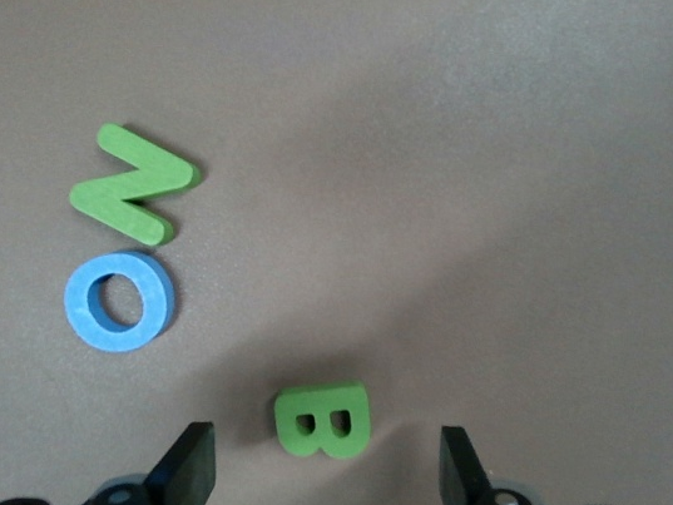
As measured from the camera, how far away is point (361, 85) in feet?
0.531

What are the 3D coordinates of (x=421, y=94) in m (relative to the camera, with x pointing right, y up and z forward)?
(0.028, 0.052, 0.162)

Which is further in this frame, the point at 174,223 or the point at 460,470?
the point at 174,223

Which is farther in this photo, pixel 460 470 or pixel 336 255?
pixel 336 255

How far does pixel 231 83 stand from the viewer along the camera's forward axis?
0.530 feet

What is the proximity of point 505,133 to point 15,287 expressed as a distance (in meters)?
0.173

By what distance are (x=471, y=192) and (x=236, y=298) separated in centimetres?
8.8

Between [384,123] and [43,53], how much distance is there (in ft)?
0.365

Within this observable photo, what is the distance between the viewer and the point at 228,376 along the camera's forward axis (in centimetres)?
16.8

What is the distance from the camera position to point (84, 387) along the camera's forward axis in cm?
16.8

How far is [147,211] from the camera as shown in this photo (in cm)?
16.3

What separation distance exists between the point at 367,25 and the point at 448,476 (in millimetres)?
143

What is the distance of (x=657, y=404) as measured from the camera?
6.66 inches

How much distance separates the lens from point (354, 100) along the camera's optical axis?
0.162 m

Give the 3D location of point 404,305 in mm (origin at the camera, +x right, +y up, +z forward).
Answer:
(23, -18, 167)

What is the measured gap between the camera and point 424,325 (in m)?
0.167

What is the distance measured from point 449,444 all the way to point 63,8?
180mm

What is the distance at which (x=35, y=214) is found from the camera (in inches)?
6.46

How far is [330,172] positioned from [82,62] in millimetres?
87

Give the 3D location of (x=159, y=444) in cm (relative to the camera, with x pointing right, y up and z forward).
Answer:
(-6.2, -6.7, 16.9)

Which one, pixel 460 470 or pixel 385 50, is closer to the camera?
pixel 460 470
